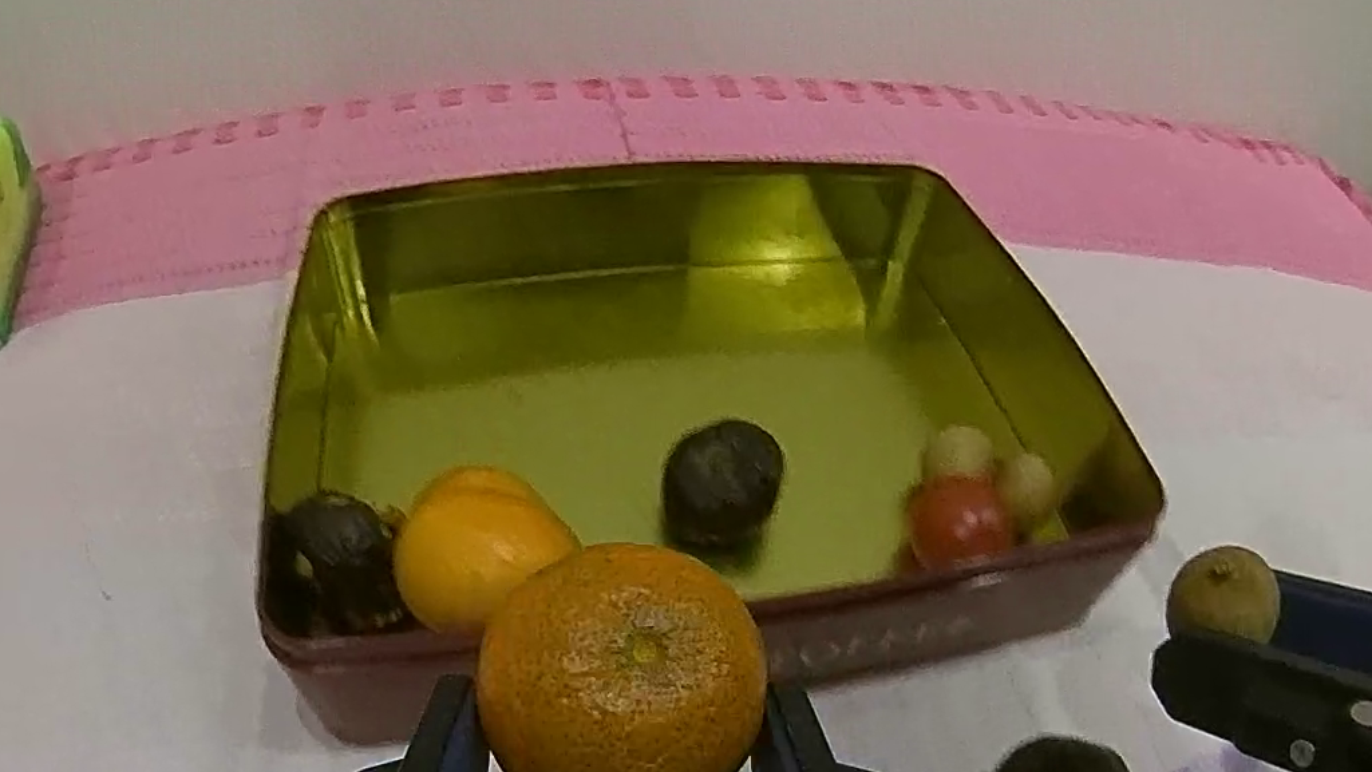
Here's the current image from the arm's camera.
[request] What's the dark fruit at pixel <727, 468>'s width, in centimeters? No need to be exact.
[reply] 3
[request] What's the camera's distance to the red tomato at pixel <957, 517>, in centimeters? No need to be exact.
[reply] 22
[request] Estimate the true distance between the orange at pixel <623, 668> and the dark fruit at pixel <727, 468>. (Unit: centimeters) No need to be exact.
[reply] 13
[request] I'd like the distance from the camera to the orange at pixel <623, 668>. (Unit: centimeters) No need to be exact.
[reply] 11
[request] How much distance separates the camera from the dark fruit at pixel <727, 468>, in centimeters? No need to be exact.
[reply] 23
